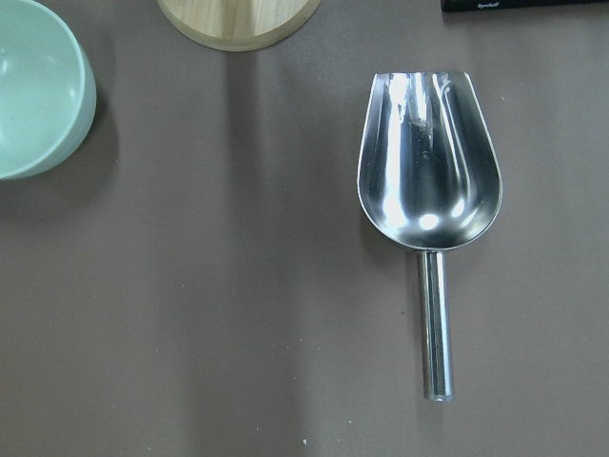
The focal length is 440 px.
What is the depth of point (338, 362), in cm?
33.4
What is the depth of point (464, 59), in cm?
34.9
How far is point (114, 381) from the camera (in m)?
0.343
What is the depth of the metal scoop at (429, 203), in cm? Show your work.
Actual span ≈ 23.3 cm
Endpoints: (429, 72), (429, 398)
Span in pixels = 398 − 72 = 326 px
Distance = focal length × actual span ÷ span in pixels = 440 × 23.3 ÷ 326 = 31.4 cm
